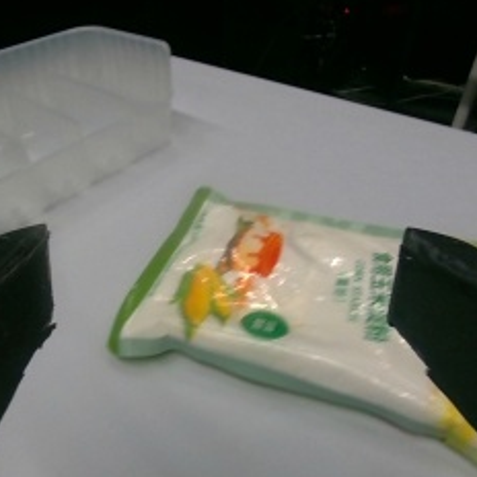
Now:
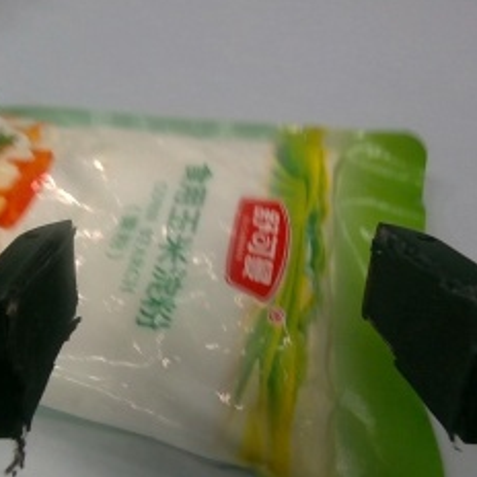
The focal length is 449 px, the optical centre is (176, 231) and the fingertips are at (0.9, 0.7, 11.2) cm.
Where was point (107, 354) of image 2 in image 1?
[352, 352]
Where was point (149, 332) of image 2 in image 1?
[375, 343]
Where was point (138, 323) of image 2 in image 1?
[366, 338]
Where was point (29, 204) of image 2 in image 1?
[275, 264]
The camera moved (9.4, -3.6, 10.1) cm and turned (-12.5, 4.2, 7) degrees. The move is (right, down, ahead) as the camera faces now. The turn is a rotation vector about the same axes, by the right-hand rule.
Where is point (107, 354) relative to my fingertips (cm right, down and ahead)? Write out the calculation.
Match in image 1: (352, 352)
Lens distortion: small
With the camera's turn undone = (352, 352) rotated by (12.5, -4.2, -7) degrees = (317, 231)
Shift in x = 317 - 107 = 210 px
Pixels from centre = 317 - 176 = 141 px
Depth = (focal length × move right - pixels from centre × move ahead) / shift = (449 × 9.4 - 141 × 10.1) / 210 = (4220.6 - 1424.1) / 210 = 2796.5 / 210 = 13.3 cm
Right of the camera = (x - centre x) × depth / focal length = (107 - 176) × 13.3 / 449 = -2.0 cm
Down from the camera = (y - centre y) × depth / focal length = (354 - 231) × 13.3 / 449 = 3.6 cm
Offset = (right, down, depth) - fingertips = (-2.0, 3.6, 13.3) - (0.9, 0.7, 11.2) = (-2.9, 2.9, 2.1) cm
Between the fingers? no
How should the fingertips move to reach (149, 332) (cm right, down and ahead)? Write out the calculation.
Match in image 1: (375, 343)
Lens distortion: small
With the camera's turn undone = (375, 343) rotated by (12.5, -4.2, -7) degrees = (338, 220)
Shift in x = 338 - 149 = 189 px
Pixels from centre = 338 - 176 = 162 px
Depth = (focal length × move right - pixels from centre × move ahead) / shift = (449 × 9.4 - 162 × 10.1) / 189 = (4220.6 - 1636.2) / 189 = 2584.4 / 189 = 13.7 cm
Right of the camera = (x - centre x) × depth / focal length = (149 - 176) × 13.7 / 449 = -0.8 cm
Down from the camera = (y - centre y) × depth / focal length = (332 - 231) × 13.7 / 449 = 3.1 cm
Offset = (right, down, depth) - fingertips = (-0.8, 3.1, 13.7) - (0.9, 0.7, 11.2) = (-1.7, 2.4, 2.5) cm
Between the fingers? no
